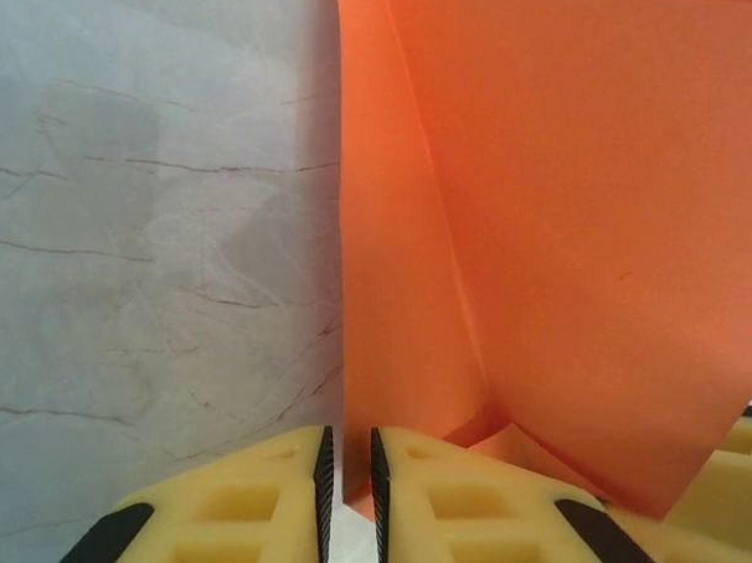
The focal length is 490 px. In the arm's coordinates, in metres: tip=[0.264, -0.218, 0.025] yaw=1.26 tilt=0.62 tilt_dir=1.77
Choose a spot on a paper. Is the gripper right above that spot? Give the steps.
Paper: at (554, 216)
Going straight down, the gripper lands at: (347, 447)
Error right in the picture ≈ 0.038 m
Error up in the picture ≈ 0.044 m
Picture right, in the arm's axes = (cos(yaw), sin(yaw)) = (cos(1.26), sin(1.26)) = (0.306, 0.952)
Picture up, in the arm's axes = (-sin(yaw), cos(yaw)) = (-0.952, 0.306)
Move = error right × picture right + error up × picture up = 0.038 × (0.306, 0.952) + 0.044 × (-0.952, 0.306) = (-0.030, 0.050) m
Target = tip + move = (0.264, -0.218) + (-0.030, 0.050) = (0.234, -0.168) m
Distance to move = √((-0.030)² + 0.050²) = 0.058 m
Lined up (within 0.02 m)? 0.058 ≥ 0.02, so no
